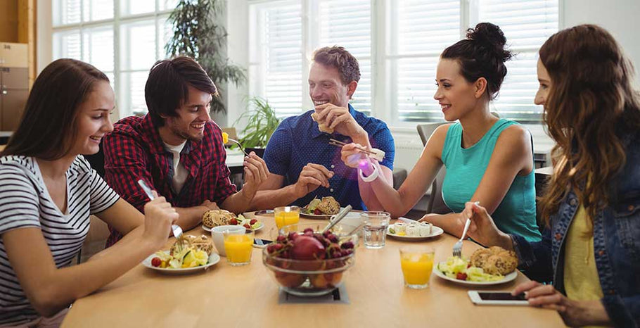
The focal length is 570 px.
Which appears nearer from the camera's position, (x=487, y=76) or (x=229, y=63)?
(x=487, y=76)

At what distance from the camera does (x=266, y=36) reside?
679cm

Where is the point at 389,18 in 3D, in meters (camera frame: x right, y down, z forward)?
(0.71, -1.50, 5.88)

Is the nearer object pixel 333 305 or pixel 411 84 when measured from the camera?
pixel 333 305

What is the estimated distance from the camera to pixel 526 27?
5.08 meters

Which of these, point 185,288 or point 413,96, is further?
point 413,96

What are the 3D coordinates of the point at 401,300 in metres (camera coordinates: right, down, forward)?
(0.18, 0.30, 1.24)

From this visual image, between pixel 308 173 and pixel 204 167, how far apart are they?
424mm

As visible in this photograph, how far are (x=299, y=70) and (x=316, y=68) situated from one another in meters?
3.91

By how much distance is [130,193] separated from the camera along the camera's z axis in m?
2.04

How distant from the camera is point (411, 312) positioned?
46.2 inches

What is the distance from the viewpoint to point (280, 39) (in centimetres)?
667

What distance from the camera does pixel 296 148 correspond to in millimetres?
2768

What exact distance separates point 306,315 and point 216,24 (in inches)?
242

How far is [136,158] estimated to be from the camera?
6.81 ft

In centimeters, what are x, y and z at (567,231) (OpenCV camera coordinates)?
(64, 17, 147)

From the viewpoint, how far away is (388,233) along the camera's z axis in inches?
73.2

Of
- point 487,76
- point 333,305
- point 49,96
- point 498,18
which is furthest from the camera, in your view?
point 498,18

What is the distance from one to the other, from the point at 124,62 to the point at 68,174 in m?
7.36

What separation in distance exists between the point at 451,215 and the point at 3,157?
4.44 ft

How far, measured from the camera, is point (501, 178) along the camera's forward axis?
81.6 inches

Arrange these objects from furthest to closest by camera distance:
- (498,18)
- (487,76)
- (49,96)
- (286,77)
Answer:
(286,77) > (498,18) > (487,76) > (49,96)

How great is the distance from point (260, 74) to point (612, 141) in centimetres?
581
